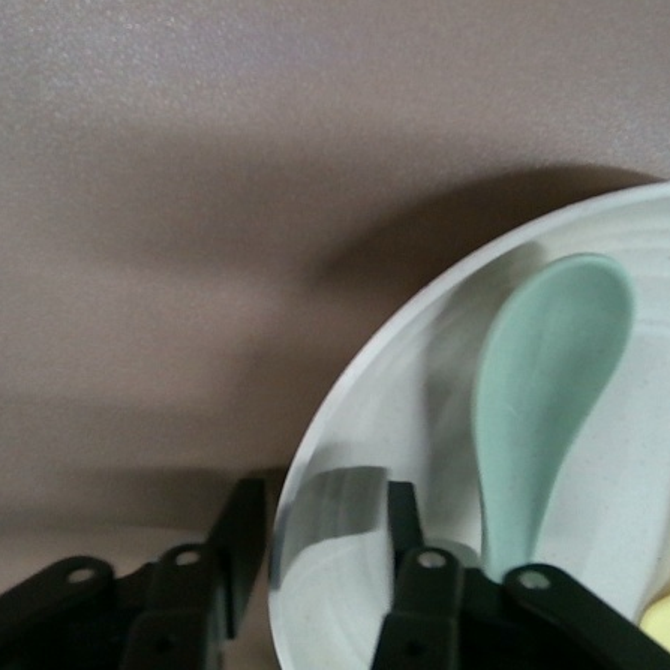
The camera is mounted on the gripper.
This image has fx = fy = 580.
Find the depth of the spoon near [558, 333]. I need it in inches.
6
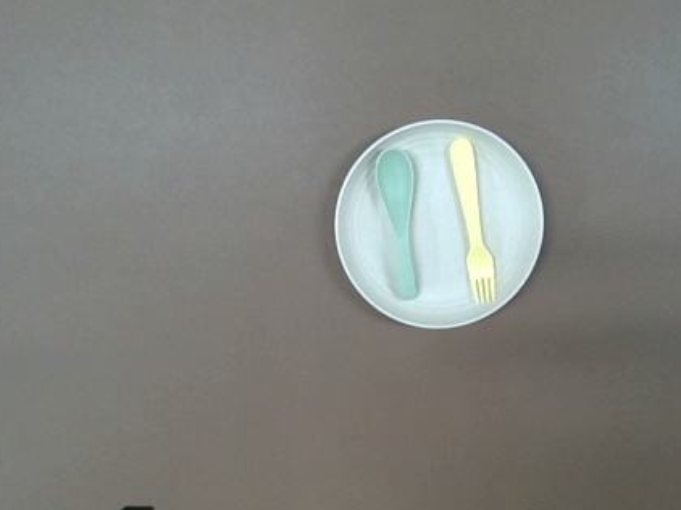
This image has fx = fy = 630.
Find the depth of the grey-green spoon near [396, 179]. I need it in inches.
24
